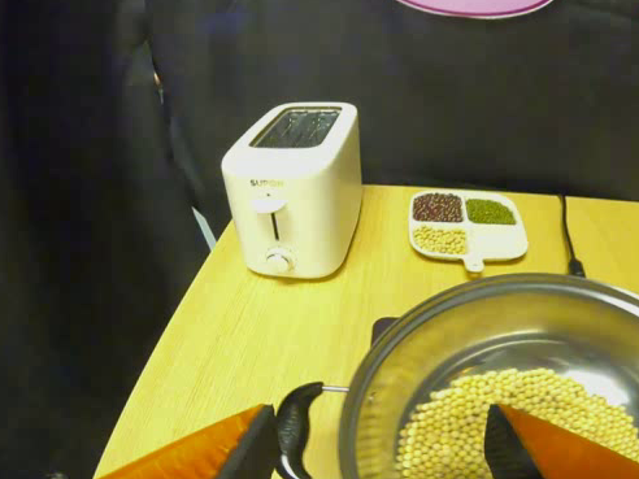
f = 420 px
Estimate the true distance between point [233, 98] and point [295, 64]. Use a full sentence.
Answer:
Measured in 3D, the distance from point [233, 98] to point [295, 64] is 121 millimeters.
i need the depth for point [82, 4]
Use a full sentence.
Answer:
The depth of point [82, 4] is 405 millimeters.
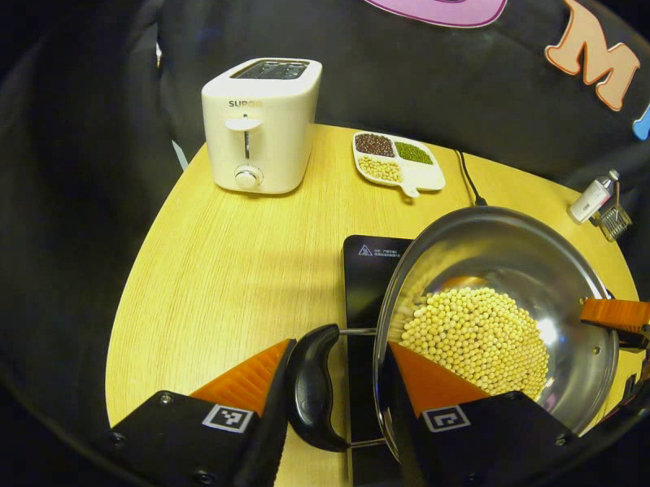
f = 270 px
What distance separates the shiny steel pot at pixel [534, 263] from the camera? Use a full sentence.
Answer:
Looking through the camera, the shiny steel pot at pixel [534, 263] is about 199 millimeters away.
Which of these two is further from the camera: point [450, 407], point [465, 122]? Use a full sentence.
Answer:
When point [450, 407] and point [465, 122] are compared by camera distance, the farther is point [465, 122].
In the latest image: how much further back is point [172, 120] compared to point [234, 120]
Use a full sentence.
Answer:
The camera's distance to point [172, 120] is greater than its distance to point [234, 120] by 213 millimeters.
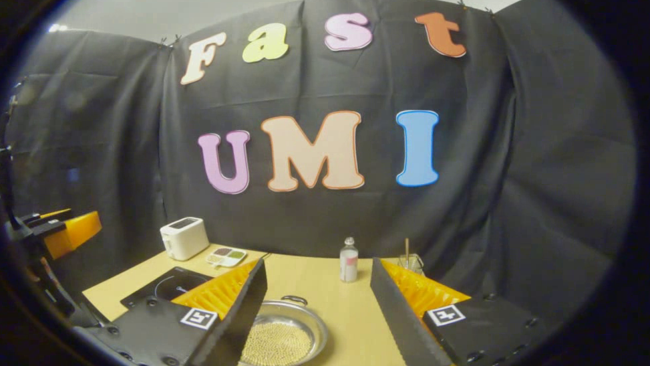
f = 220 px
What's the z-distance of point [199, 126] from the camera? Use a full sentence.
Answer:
The image puts point [199, 126] at a depth of 887 millimeters.
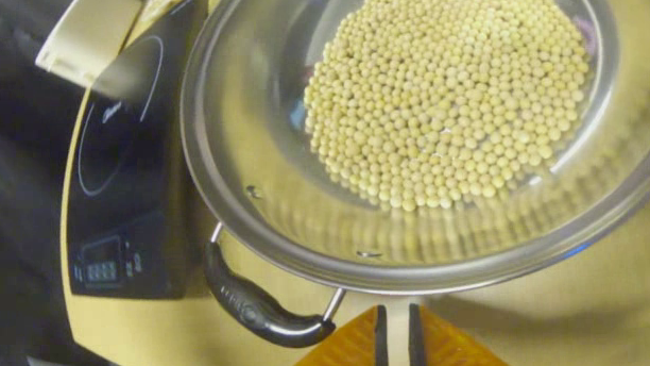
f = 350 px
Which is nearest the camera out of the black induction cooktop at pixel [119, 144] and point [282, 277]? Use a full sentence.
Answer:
When the black induction cooktop at pixel [119, 144] and point [282, 277] are compared by distance to the camera, the closer is point [282, 277].
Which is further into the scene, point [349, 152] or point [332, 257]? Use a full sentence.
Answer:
Seen from the camera, of point [349, 152] and point [332, 257] the further one is point [349, 152].
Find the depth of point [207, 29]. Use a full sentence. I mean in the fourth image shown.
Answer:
Along the camera's viewing axis, point [207, 29] is 230 millimeters out.
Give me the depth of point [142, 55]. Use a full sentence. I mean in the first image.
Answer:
The scene depth at point [142, 55] is 571 millimeters.
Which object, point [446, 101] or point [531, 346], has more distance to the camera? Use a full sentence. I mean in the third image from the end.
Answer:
Comparing how far point [446, 101] and point [531, 346] are from the camera, the farther is point [446, 101].
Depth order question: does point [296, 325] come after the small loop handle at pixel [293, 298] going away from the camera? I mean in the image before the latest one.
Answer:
No.
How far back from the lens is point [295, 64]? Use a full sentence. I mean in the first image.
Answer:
From the lens, point [295, 64] is about 560 millimeters away.
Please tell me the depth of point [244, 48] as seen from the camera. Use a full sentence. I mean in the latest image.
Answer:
The camera sees point [244, 48] at a depth of 240 millimeters.
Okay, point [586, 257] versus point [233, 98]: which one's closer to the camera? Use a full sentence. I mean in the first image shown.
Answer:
Weighing point [586, 257] against point [233, 98] for camera distance, the nearer is point [586, 257].
